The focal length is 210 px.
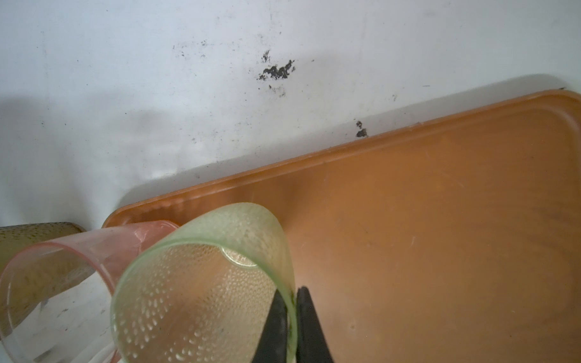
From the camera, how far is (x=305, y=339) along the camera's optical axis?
0.220 ft

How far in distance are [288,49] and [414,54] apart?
0.093 m

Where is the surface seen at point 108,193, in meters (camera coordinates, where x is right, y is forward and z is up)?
(-0.159, 0.188, -0.010)

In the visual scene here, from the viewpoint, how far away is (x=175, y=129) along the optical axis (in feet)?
0.583

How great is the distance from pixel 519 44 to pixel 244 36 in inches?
7.83

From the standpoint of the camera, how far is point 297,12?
0.525 feet

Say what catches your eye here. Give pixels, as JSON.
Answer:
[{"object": "pale green dimpled translucent tumbler", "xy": [202, 285]}]

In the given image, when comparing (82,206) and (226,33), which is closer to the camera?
(226,33)

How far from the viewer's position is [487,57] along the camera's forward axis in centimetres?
14.9

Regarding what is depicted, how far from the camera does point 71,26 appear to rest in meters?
0.178

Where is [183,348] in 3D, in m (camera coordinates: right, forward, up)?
(-0.050, 0.102, -0.073)

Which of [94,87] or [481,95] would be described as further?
[94,87]

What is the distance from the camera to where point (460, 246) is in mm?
160

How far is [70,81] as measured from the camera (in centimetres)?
18.2

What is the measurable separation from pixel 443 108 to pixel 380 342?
177 mm

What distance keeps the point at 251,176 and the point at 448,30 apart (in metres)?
0.176

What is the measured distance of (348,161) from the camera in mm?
162

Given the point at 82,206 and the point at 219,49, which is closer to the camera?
the point at 219,49
